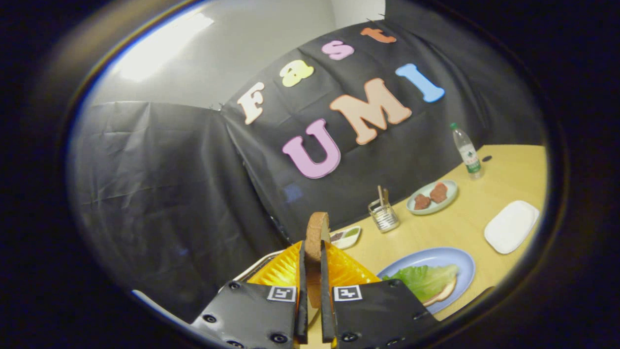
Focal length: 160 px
front-most of the spot at column 233, row 164, the small white dish seen at column 346, row 238 = small white dish seen at column 346, row 238
measured depth of the pale green plate seen at column 451, row 196 (centimetres) = 34.7
deeper object, the spot at column 444, row 122 vs the spot at column 204, row 109 = spot at column 204, row 109
the spot at column 388, row 234 depth (centimetres) = 45.3
the spot at column 355, row 276 distance to camera (centimetres) = 7.8
viewer distance to the spot at column 206, row 246 (centimetres) = 55.8
Euclidean the pale green plate seen at column 451, row 196–the small white dish seen at column 346, row 238 (centimetres) = 43.1
the spot at column 435, row 249 depth (centimetres) = 21.4
